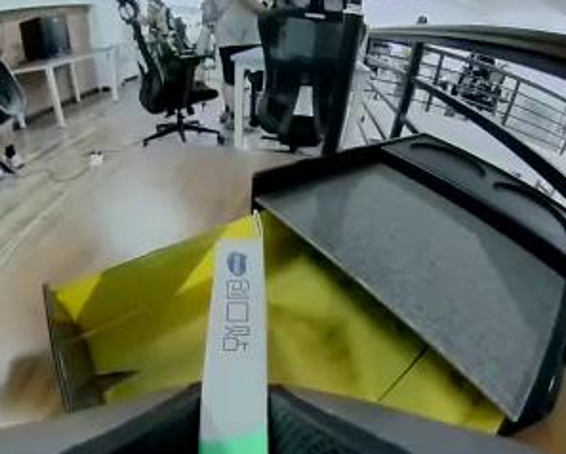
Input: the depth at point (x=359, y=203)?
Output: Maybe 22 centimetres.
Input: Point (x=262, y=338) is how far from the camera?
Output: Roughly 11 centimetres.
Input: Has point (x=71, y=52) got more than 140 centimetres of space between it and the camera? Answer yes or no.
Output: yes
